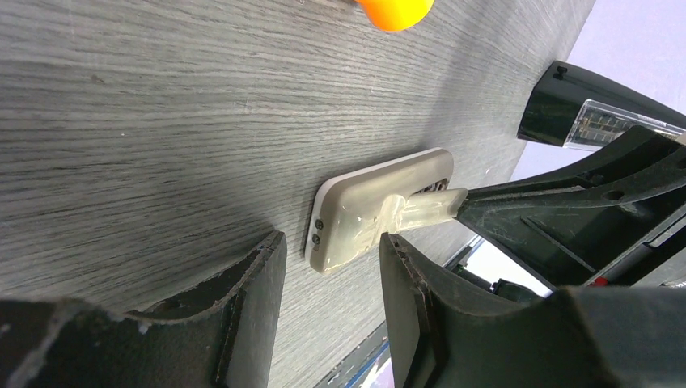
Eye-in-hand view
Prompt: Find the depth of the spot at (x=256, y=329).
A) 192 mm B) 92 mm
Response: B

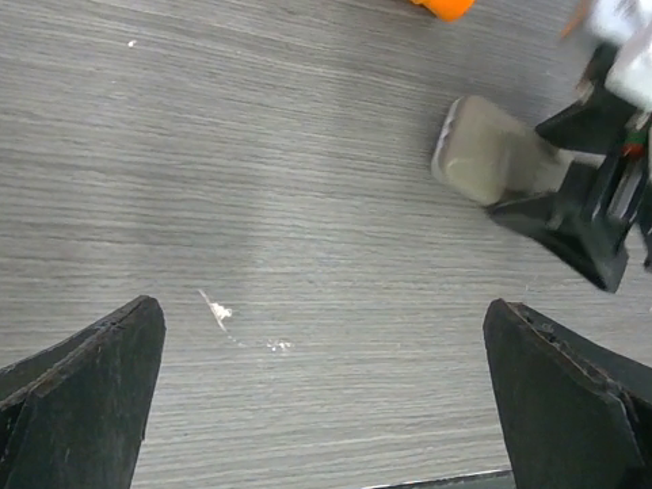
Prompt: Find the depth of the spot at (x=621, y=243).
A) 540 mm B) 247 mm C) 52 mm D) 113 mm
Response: B

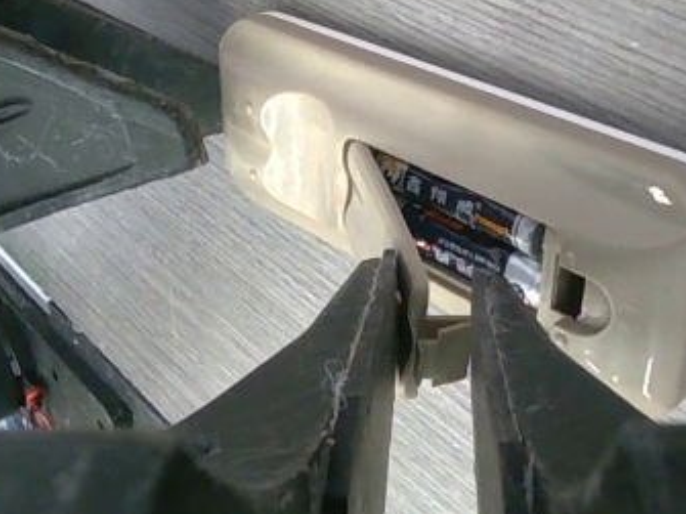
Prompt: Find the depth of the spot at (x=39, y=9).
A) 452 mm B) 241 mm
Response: B

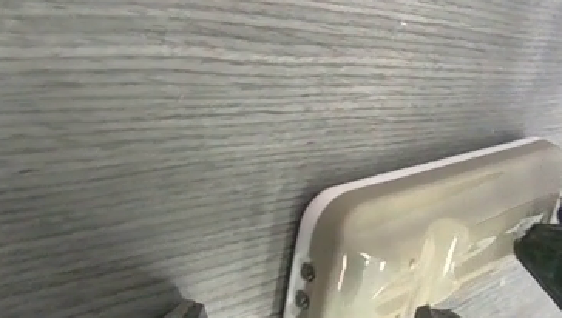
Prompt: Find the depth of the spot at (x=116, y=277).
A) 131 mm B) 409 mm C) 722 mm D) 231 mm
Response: A

